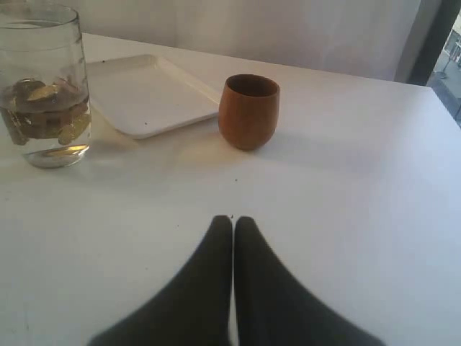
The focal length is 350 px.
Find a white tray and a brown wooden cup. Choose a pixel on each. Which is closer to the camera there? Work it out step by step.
White tray: at (148, 97), depth ≈ 53.3 cm
Brown wooden cup: at (248, 106), depth ≈ 39.8 cm
Compare the depths: 39.8 < 53.3
Closer: brown wooden cup
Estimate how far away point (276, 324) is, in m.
0.061
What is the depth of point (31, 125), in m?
0.340
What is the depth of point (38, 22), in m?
0.322
